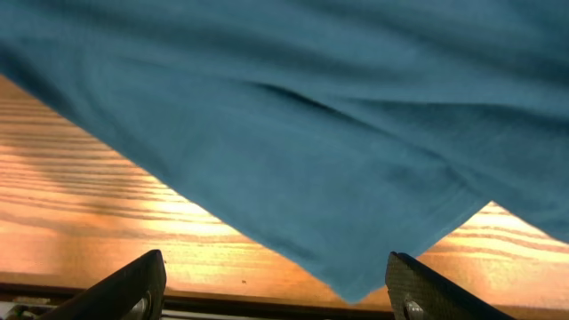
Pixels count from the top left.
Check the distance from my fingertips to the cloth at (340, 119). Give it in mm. 144 mm
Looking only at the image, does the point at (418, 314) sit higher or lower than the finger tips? lower
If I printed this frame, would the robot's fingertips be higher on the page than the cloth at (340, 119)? no
